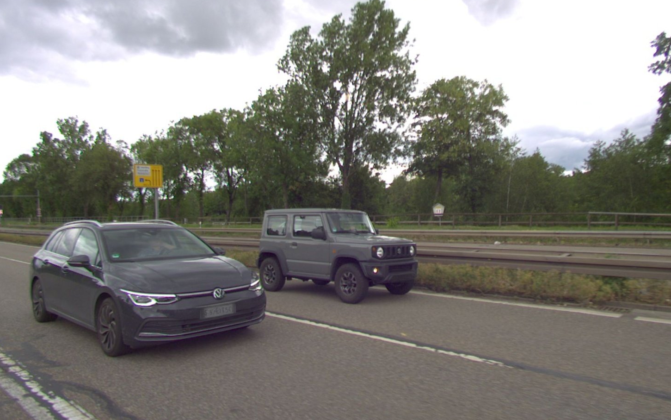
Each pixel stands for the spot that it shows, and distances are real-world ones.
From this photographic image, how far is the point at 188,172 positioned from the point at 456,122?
3681 centimetres

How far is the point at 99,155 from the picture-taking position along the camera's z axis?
67.4 m

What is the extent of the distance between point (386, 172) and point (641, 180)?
1873cm

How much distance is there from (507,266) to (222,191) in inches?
2006

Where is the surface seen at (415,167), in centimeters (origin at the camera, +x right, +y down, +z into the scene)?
(626, -322, 3579)

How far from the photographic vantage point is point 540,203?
113 ft

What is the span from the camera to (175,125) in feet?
201

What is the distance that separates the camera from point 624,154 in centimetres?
3029

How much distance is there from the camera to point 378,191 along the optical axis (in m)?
48.7

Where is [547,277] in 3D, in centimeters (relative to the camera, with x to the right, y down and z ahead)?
(384, 118, 807)

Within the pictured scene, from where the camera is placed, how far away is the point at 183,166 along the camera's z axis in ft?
197

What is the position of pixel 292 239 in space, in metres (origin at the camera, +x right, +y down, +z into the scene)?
(-0.85, 0.57, 9.29)

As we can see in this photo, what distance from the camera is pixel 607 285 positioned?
756 cm

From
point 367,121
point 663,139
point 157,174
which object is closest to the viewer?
point 663,139

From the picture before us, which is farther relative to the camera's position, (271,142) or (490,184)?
(271,142)

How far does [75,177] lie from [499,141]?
63.6 metres

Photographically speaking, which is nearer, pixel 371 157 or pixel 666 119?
pixel 666 119

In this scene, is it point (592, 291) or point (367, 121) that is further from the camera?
point (367, 121)

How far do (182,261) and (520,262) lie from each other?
241 inches

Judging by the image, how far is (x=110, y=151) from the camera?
67.4m

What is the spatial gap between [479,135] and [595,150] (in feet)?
26.9

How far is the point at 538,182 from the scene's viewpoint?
35796 mm

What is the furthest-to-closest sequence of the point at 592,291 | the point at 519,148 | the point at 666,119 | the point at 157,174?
the point at 157,174 → the point at 519,148 → the point at 666,119 → the point at 592,291
